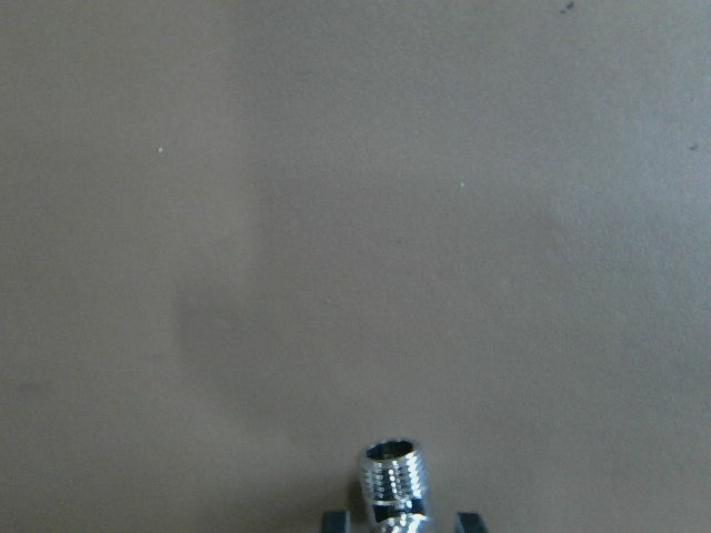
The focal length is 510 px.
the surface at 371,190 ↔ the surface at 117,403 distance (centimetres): 11.9
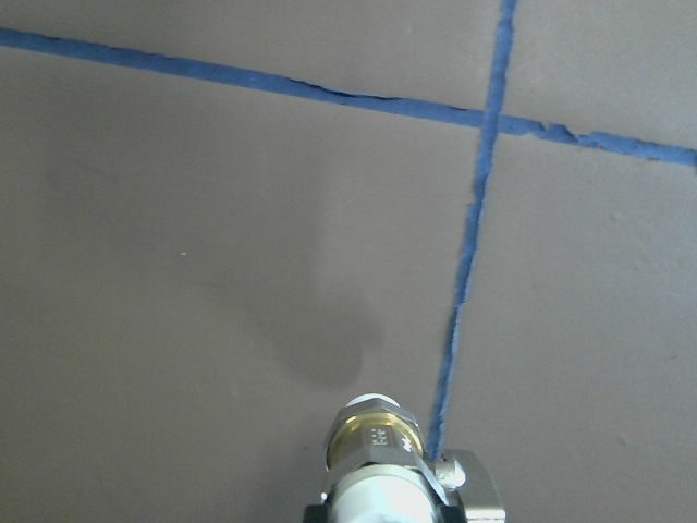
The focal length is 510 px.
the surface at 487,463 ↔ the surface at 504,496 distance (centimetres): 2.1
